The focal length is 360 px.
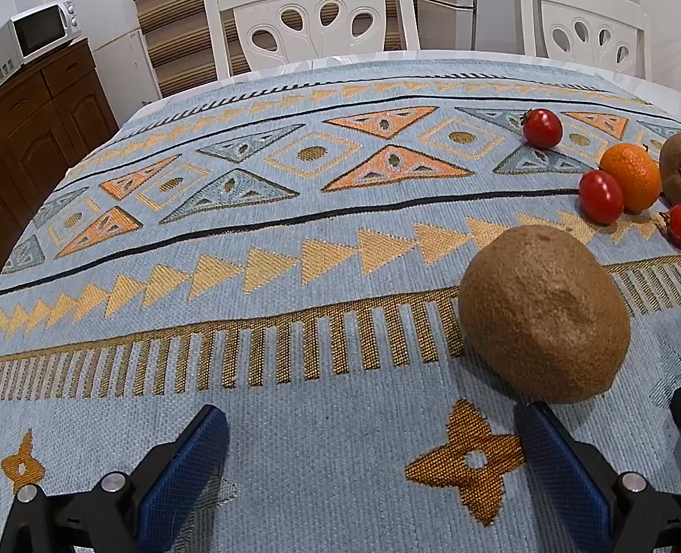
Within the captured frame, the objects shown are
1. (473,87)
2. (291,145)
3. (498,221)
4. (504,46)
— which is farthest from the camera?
(504,46)

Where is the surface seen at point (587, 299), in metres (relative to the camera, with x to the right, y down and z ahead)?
(0.066, 0.005, 0.079)

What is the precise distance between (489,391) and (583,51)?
2.506ft

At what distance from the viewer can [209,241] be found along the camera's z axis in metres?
0.178

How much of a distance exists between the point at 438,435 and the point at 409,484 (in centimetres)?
1.9

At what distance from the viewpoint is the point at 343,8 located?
0.515 m

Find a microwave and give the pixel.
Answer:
(26,39)

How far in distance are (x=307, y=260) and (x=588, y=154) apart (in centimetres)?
21.6

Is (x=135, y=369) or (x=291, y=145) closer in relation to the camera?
(x=135, y=369)

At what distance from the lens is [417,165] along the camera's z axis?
20.2cm

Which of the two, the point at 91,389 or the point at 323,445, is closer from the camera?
the point at 323,445

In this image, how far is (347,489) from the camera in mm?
96

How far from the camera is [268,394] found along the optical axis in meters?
0.120

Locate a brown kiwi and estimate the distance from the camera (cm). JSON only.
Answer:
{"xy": [545, 314], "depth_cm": 8.2}

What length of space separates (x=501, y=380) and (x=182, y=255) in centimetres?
15.9

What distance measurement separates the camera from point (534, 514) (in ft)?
0.263

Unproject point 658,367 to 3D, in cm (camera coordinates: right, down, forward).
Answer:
(13.1, 3.5, 10.1)

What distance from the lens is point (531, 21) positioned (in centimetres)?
46.6

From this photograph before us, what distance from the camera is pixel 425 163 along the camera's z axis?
20.3 centimetres
